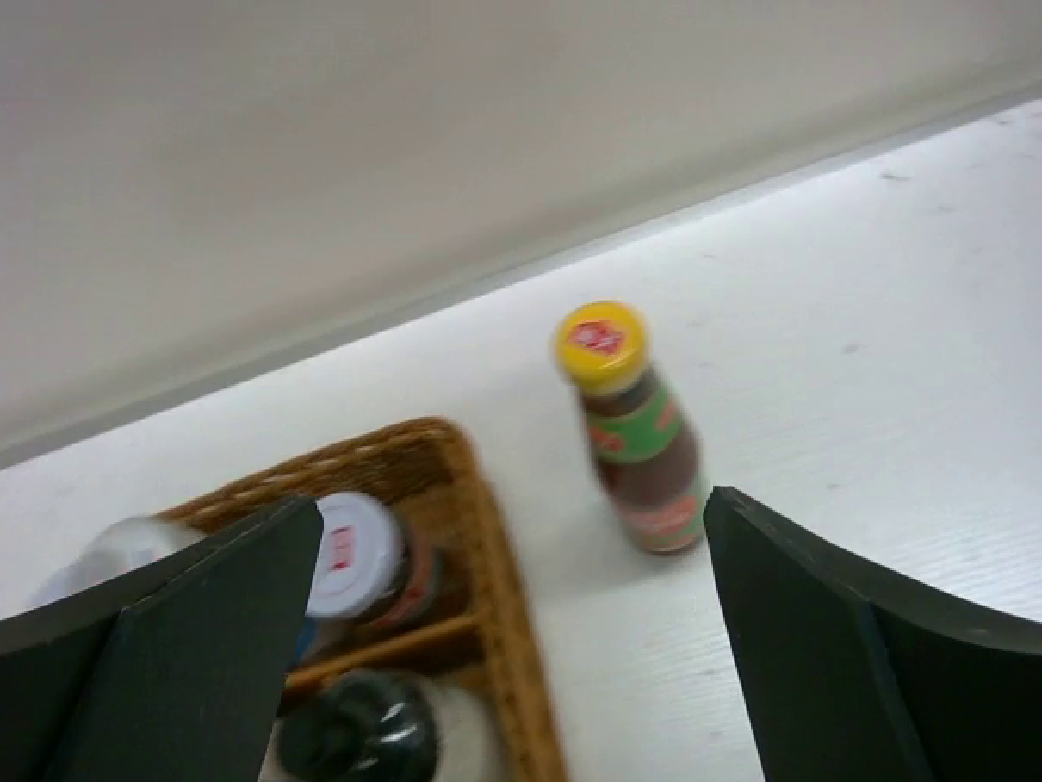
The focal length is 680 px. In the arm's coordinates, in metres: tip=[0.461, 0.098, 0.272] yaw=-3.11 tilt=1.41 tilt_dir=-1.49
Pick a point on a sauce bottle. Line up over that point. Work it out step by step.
Sauce bottle: at (643, 457)
Spot straight below the gripper: (670, 686)
Error right in the picture ≈ 0.015 m (measured in the arm's xy plane; from this camera angle, the point appears left of the landing spot)
Error up in the picture ≈ 0.068 m
Picture right, in the arm's axes = (cos(yaw), sin(yaw)) = (cos(-3.11), sin(-3.11)) = (-1.000, -0.032)
Picture up, in the arm's axes = (-sin(yaw), cos(yaw)) = (0.032, -1.000)
Move = error right × picture right + error up × picture up = 0.015 × (-1.000, -0.032) + 0.068 × (0.032, -1.000) = (-0.013, -0.068) m
Target = tip + move = (0.461, 0.098) + (-0.013, -0.068) = (0.448, 0.030) m
Length of the move = √((-0.013)² + (-0.068)²) = 0.069 m
Lined up before moving (within 0.02 m)? 0.069 ≥ 0.02, so no
